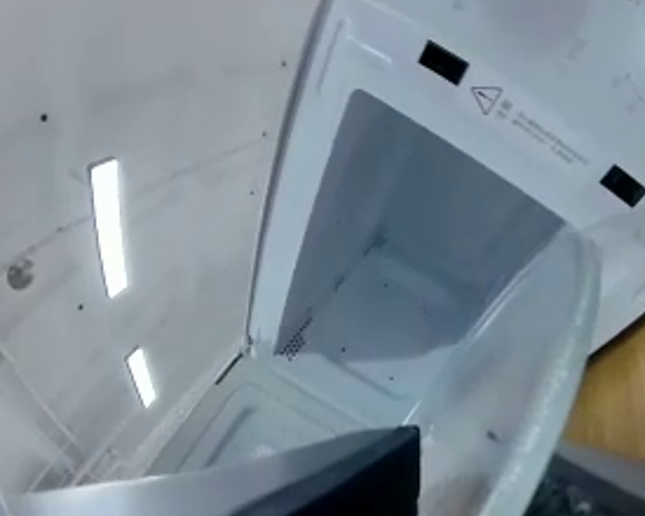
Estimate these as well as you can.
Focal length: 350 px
Input: Report the depth difference of the spot at pixel column 310, row 181 with respect to the spot at pixel column 564, row 69. Report lengths in inches. A rough figure will do.
Output: 5 inches.
Input: From the camera's point of view, how much farther is the spot at pixel column 406, row 83 than the spot at pixel column 632, row 57 (inches)? A rough figure will do.
Output: 3 inches.
Input: How much depth separates the spot at pixel column 550, row 50 from the spot at pixel column 430, row 80 (inches)? A rough figure will do.
Output: 2 inches.
Input: Give me the range from the camera to the spot at pixel column 559, row 177. Report lengths in inches. A rough figure will do.
Output: 5 inches.
Input: Not the pixel distance, the real one: how far is the spot at pixel column 310, row 181 from the spot at pixel column 430, row 80 (inches)? A rough figure will do.
Output: 4 inches.
